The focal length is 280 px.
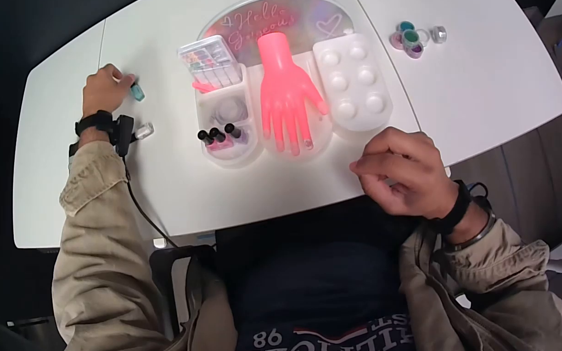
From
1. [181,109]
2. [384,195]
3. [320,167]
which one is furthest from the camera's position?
[181,109]

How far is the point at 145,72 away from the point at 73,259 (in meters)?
0.401

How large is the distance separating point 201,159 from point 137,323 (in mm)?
278

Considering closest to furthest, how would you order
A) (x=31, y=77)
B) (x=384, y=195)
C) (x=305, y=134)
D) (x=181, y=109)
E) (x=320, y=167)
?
(x=384, y=195)
(x=305, y=134)
(x=320, y=167)
(x=181, y=109)
(x=31, y=77)

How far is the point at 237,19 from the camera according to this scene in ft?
1.041

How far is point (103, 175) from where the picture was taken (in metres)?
0.336

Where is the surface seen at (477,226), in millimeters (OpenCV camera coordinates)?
(246, 72, 285)

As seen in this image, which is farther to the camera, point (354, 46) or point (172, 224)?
point (172, 224)

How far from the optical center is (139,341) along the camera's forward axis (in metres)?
0.236

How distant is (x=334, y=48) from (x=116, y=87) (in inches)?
14.89

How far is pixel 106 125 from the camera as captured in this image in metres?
0.377

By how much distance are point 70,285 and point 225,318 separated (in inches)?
7.66

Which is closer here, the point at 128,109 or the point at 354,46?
the point at 354,46

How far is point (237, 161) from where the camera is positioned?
16.92 inches

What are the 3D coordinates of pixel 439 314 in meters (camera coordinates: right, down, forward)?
(0.150, 0.132, 0.208)

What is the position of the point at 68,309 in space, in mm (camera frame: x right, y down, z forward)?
(-246, 177, 243)

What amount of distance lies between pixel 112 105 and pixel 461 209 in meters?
0.535

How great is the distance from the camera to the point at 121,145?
0.416m

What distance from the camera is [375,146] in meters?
0.276

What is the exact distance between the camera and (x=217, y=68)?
1.258 feet

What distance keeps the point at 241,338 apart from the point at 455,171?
1071 mm

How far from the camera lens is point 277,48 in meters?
0.365
